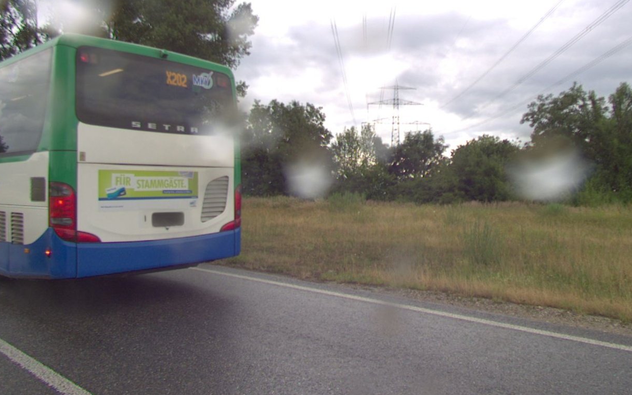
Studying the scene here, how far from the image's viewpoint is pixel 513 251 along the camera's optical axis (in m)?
13.4

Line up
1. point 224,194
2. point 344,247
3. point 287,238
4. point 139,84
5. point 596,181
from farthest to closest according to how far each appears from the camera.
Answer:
point 596,181 → point 344,247 → point 287,238 → point 224,194 → point 139,84

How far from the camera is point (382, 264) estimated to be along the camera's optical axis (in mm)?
11012

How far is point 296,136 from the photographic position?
6.51m

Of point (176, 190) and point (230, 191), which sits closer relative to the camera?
point (176, 190)

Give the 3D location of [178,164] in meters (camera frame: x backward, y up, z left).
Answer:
(-5.29, 0.32, 1.36)

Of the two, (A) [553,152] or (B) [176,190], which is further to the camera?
(A) [553,152]

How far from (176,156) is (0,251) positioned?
3.25 meters

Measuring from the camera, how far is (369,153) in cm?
5000

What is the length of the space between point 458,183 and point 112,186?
111ft

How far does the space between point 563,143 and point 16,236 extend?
37801mm

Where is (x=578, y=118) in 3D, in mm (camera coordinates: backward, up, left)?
(-37812, 5779, -19899)

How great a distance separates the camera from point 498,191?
36.0 m

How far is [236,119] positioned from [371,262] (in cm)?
650

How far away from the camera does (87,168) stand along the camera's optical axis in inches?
201

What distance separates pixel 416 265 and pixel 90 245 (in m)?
7.19

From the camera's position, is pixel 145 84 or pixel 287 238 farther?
pixel 287 238

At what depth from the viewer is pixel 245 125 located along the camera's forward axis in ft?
19.4

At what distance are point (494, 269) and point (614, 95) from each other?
118 feet

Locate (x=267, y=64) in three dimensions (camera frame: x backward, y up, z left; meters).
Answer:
(-6.25, 1.55, 0.58)

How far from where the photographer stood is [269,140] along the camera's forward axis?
6.19 meters

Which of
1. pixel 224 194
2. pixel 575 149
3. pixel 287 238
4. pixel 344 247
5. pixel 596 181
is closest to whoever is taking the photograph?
pixel 224 194

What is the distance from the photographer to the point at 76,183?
5.31 meters
